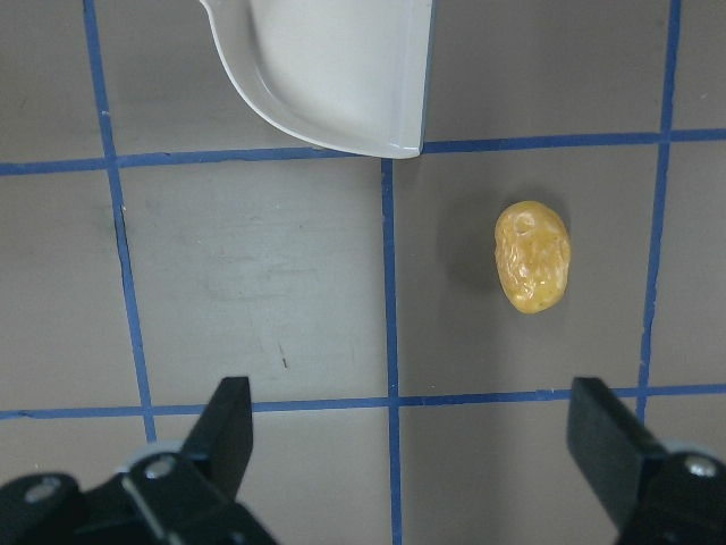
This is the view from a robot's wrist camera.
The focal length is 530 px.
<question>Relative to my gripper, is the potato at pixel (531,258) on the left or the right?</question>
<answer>Right.</answer>
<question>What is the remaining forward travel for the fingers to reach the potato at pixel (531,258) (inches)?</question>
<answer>11.0 inches.</answer>
